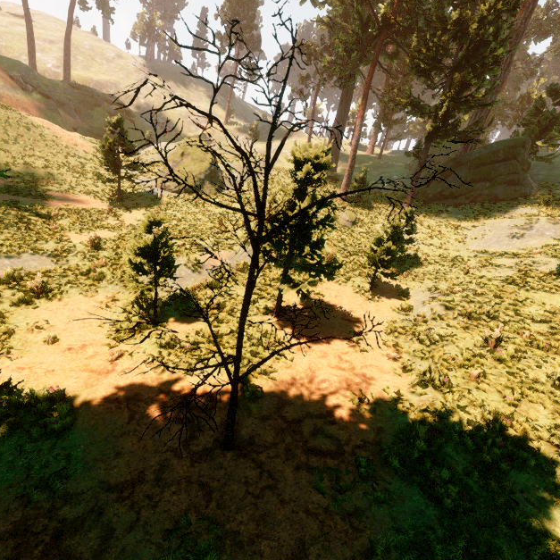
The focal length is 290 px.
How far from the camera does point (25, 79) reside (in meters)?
34.8

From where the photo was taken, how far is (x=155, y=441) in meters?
5.75

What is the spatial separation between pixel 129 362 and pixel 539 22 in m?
77.6

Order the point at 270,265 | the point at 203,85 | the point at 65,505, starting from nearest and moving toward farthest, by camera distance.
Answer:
the point at 65,505 → the point at 270,265 → the point at 203,85

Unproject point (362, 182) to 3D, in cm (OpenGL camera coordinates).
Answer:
(781, 924, -2715)

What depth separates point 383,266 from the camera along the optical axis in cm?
1408

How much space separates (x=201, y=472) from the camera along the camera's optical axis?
526 cm

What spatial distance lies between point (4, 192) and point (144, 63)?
6325 centimetres

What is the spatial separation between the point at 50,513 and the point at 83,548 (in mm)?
875

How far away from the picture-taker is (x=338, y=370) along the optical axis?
8.48 meters

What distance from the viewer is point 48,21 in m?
65.4

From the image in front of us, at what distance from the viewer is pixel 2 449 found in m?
5.22

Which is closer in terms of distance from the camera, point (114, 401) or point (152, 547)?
point (152, 547)

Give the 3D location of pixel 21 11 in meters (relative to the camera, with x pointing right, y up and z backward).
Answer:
(-59.02, 61.49, -65.78)

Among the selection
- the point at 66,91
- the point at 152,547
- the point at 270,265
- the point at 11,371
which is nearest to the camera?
the point at 152,547

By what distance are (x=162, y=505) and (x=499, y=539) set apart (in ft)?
17.6

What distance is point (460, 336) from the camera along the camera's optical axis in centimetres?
989

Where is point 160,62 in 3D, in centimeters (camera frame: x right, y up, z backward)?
(-3303, 5994, -7929)

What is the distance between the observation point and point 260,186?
2913cm

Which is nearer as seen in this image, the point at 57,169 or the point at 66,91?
the point at 57,169

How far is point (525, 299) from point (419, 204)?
62.5 ft

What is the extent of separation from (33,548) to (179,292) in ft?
28.5
